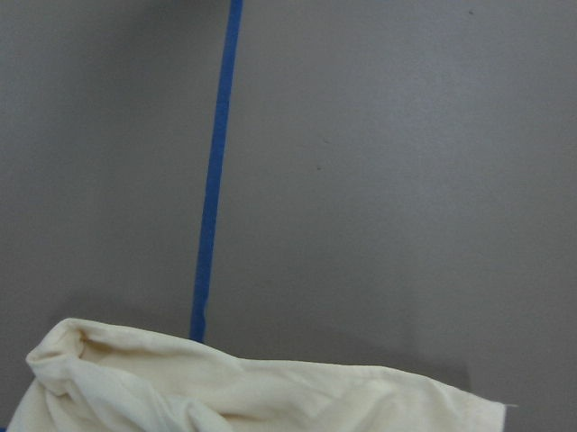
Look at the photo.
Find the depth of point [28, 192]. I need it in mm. About 298 millimeters
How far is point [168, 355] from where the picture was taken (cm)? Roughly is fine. About 25 centimeters
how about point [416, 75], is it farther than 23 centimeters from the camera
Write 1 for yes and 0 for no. 1
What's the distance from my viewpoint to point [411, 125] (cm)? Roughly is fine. About 30 centimeters
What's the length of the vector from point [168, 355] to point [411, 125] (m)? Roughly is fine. About 0.22 meters
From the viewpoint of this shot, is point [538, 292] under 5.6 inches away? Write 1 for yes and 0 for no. 0
